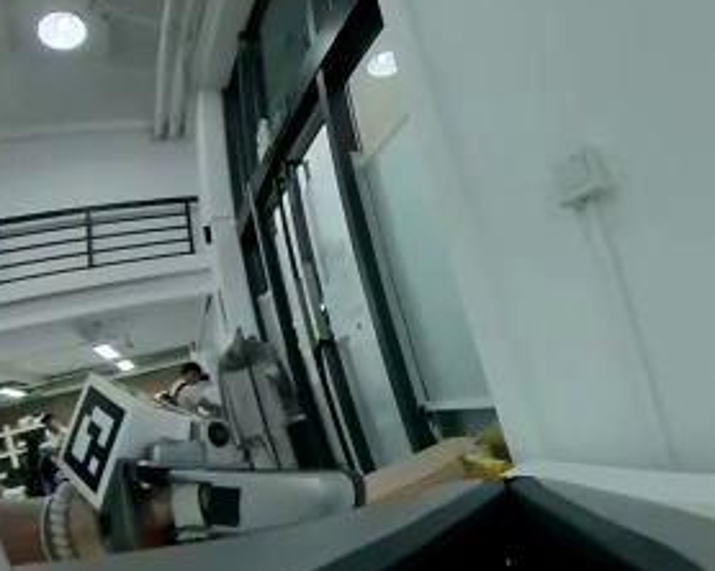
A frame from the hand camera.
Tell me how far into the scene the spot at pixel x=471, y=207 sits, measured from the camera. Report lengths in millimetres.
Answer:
807 millimetres.
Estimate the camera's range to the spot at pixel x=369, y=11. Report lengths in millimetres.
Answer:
1675 millimetres.
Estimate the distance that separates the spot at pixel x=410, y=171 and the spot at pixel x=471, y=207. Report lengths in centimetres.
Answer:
84 centimetres.
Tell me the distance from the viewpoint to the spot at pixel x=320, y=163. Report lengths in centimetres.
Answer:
235 centimetres.
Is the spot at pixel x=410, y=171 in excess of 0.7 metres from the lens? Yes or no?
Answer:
Yes.
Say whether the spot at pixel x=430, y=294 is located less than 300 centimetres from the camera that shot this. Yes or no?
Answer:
Yes.
